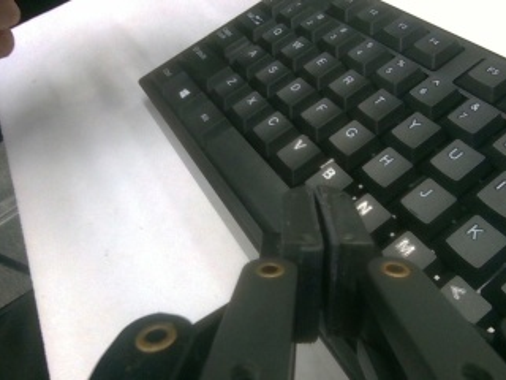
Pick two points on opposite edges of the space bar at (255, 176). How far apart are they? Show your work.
Real size: about 1.8 cm
Opposite edges: (234, 193), (270, 166)
Size in pixels = sqrt((270 - 234)^2 + (193 - 166)^2) = 45 px
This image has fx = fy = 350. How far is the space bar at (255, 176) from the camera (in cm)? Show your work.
Distance from the camera = focal length * real size / size in pixels = 350 * 1.8 / 45 = 14.0 cm
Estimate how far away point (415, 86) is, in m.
0.145
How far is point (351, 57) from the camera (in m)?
0.157
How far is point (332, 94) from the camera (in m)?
0.151
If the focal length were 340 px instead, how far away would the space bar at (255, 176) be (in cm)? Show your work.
Distance from the camera = focal length * real size / size in pixels = 340 * 1.8 / 45 = 13.6 cm
